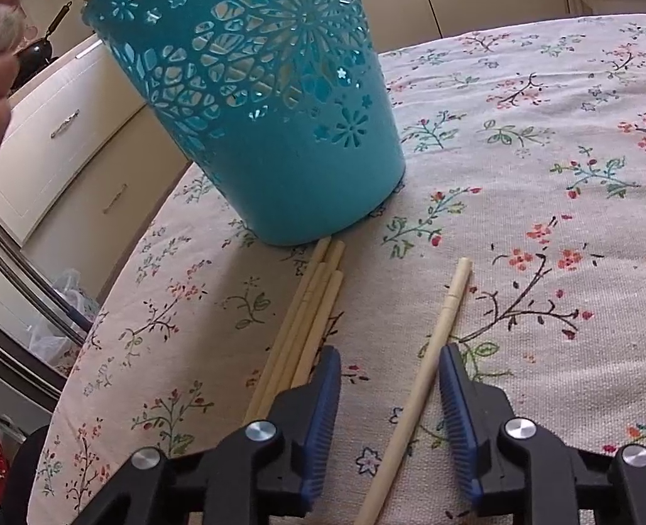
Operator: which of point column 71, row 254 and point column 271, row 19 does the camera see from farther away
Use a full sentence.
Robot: Ranking point column 71, row 254 and point column 271, row 19 by depth, the farther comes out as point column 71, row 254.
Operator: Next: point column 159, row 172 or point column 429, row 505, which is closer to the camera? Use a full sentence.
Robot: Comparing point column 159, row 172 and point column 429, row 505, the smaller distance from the camera belongs to point column 429, row 505.
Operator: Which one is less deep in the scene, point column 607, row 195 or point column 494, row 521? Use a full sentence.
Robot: Of point column 607, row 195 and point column 494, row 521, nearest the camera position is point column 494, row 521.
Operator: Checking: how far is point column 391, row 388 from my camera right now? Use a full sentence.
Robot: Point column 391, row 388 has a depth from the camera of 0.128 m.
